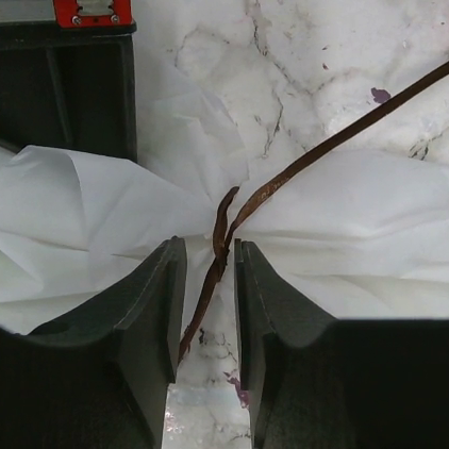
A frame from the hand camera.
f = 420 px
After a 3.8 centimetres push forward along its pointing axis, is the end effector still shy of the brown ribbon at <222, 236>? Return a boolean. false
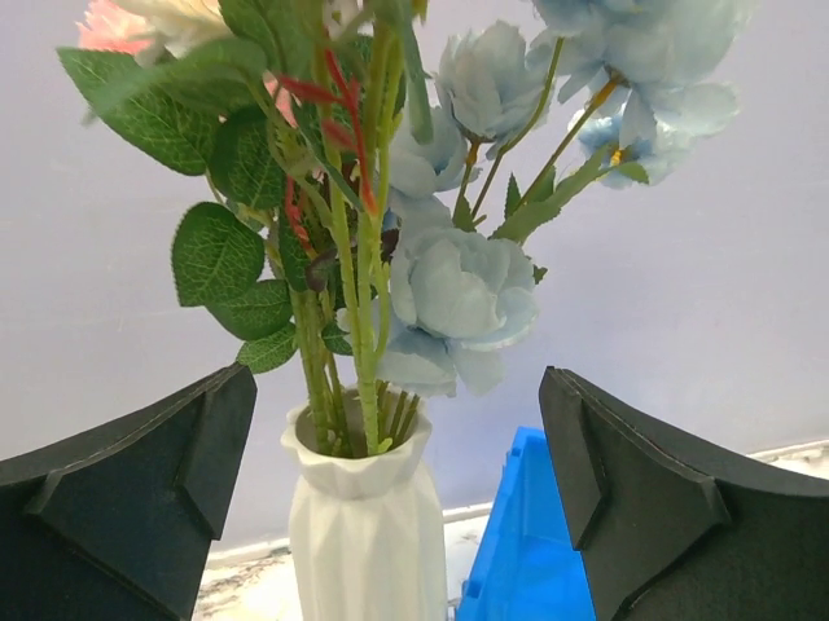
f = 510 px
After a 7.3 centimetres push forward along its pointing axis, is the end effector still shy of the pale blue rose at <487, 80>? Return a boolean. true
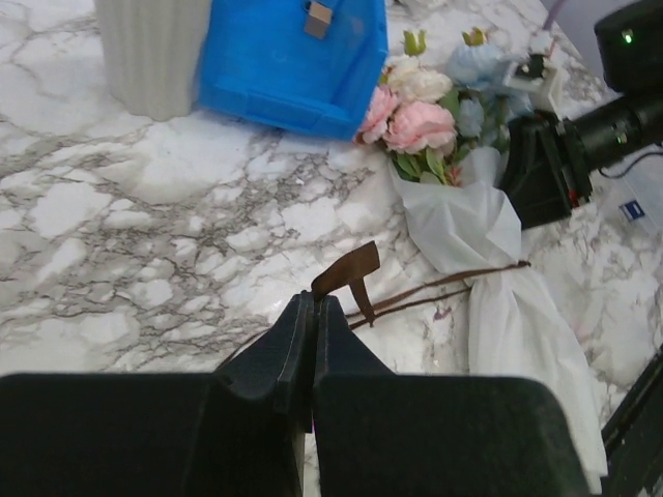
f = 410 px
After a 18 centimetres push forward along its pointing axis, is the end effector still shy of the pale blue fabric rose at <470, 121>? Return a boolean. true
